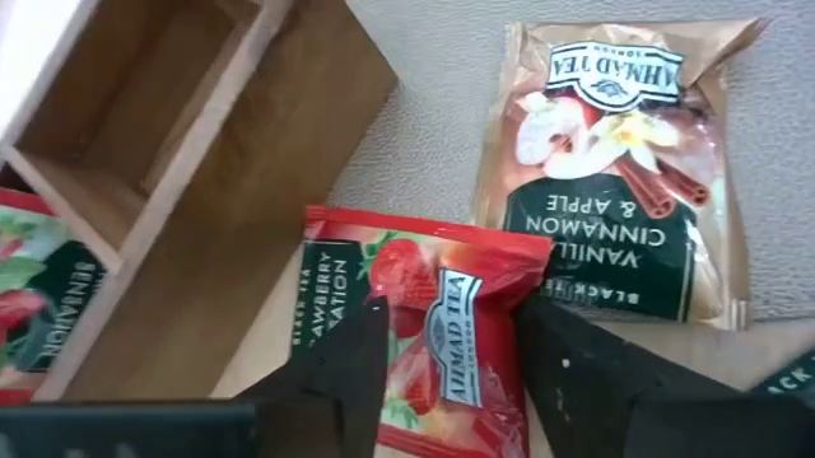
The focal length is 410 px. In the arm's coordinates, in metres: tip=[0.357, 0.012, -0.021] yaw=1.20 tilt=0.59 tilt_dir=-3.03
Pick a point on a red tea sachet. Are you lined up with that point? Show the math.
Red tea sachet: at (427, 337)
Going straight down, the gripper lands at: (449, 304)
Gap right in the picture ≈ -0.002 m
Gap up in the picture ≈ -0.007 m
Picture right, in the arm's axes = (cos(yaw), sin(yaw)) = (cos(1.20), sin(1.20)) = (0.362, 0.932)
Picture up, in the arm's axes = (-sin(yaw), cos(yaw)) = (-0.932, 0.362)
Move = gap right × picture right + gap up × picture up = -0.002 × (0.362, 0.932) + (-0.007) × (-0.932, 0.362) = (0.006, -0.004) m
Goal = tip + move = (0.357, 0.012) + (0.006, -0.004) = (0.363, 0.008) m
Distance to move = √(0.006² + (-0.004)²) = 0.007 m
Lined up (within 0.02 m)? 0.007 < 0.02, so yes
